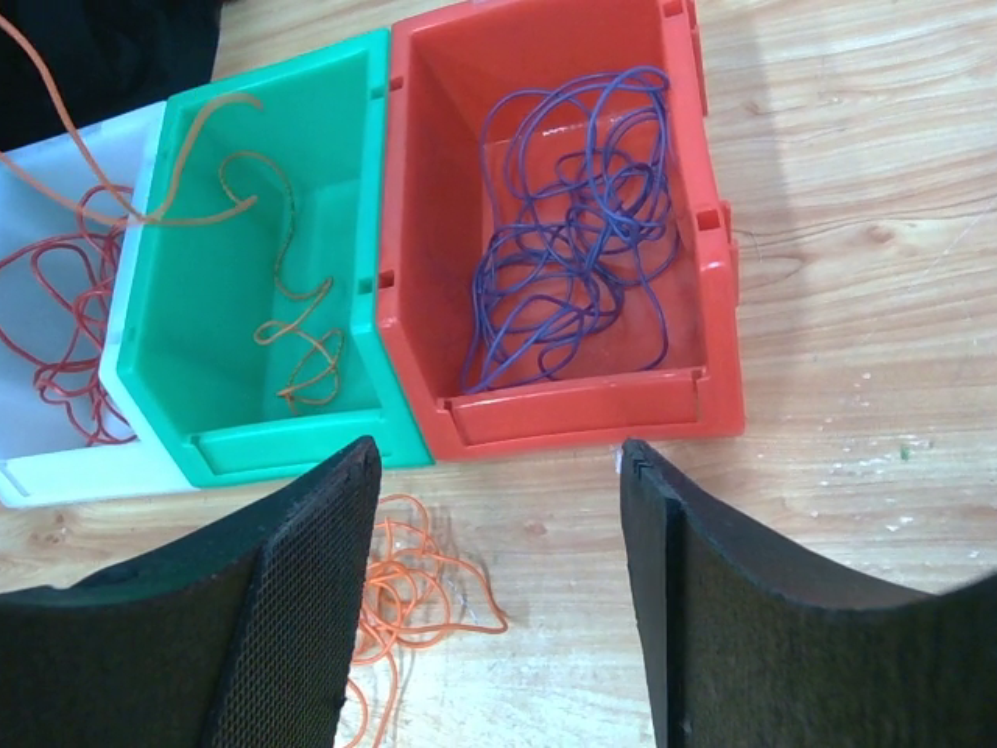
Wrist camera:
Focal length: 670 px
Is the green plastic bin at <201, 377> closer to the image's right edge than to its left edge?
no
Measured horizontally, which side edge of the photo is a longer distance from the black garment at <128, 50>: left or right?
right
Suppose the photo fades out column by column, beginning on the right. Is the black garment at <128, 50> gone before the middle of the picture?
no
